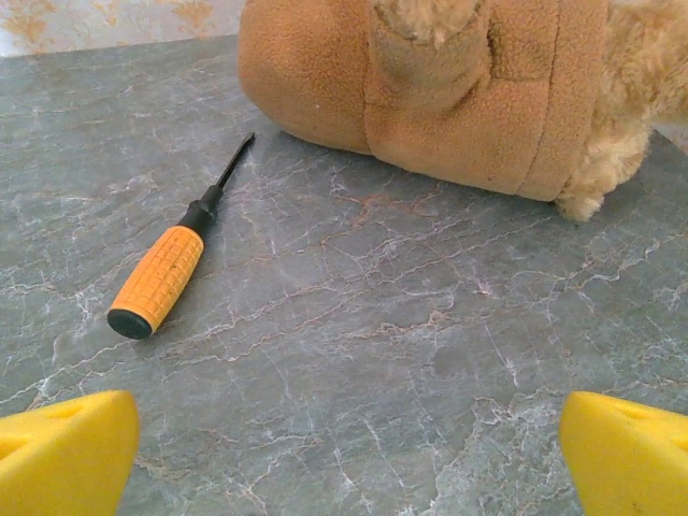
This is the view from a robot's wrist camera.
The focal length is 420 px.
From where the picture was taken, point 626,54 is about 0.165 m away.
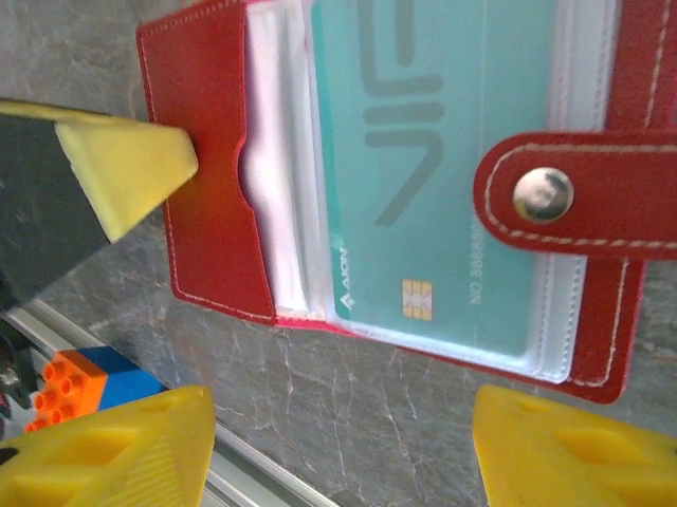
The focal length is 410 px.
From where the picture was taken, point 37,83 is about 0.198 m away.
